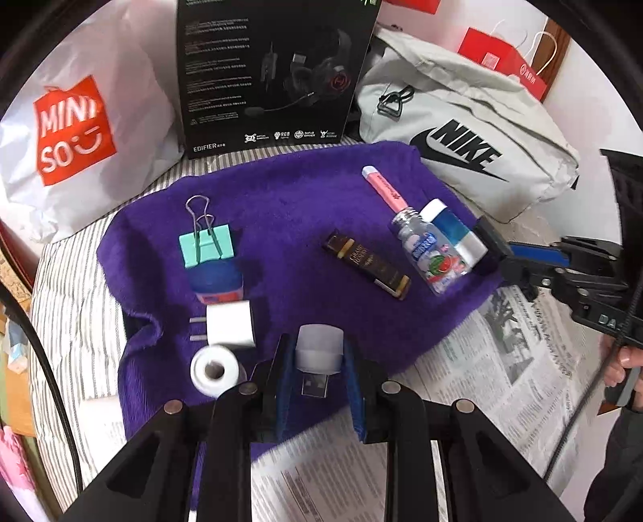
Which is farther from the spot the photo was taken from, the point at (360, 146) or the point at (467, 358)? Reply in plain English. Between the point at (467, 358) and the point at (360, 146), the one that lies farther from the camera is the point at (360, 146).
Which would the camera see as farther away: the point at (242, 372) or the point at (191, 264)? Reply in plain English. Of the point at (242, 372) and the point at (191, 264), the more remote from the camera is the point at (191, 264).
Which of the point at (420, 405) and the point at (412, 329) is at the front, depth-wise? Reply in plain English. Depth-wise, of the point at (420, 405) and the point at (412, 329), the nearer is the point at (420, 405).
